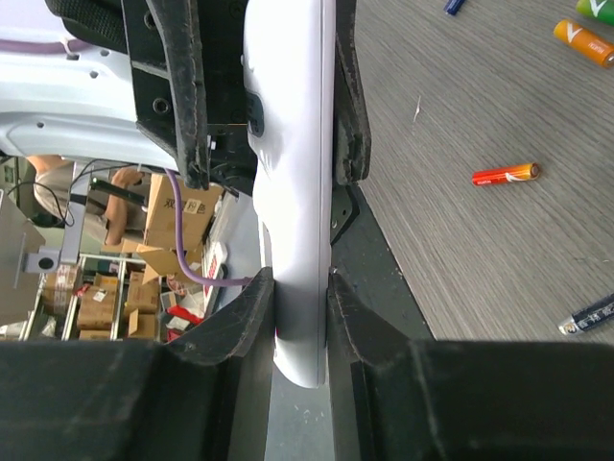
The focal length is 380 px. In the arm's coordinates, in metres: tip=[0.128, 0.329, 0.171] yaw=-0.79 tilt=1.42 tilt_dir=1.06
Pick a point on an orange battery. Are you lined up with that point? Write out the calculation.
Orange battery: at (528, 172)
Spot straight below the gripper: (535, 309)
Error right in the image ≈ 0.021 m
Error up in the image ≈ 0.078 m
Image right, in the arm's axes = (cos(yaw), sin(yaw)) = (cos(-0.79), sin(-0.79)) = (0.704, -0.710)
Image up, in the arm's axes = (-sin(yaw), cos(yaw)) = (0.710, 0.704)
Move = error right × image right + error up × image up = 0.021 × (0.704, -0.710) + 0.078 × (0.710, 0.704) = (0.070, 0.040) m
New position = tip + move = (0.128, 0.329) + (0.070, 0.040) = (0.198, 0.369) m
Distance to move = √(0.070² + 0.040²) = 0.081 m
Lined up (within 0.02 m)? 0.081 ≥ 0.02, so no
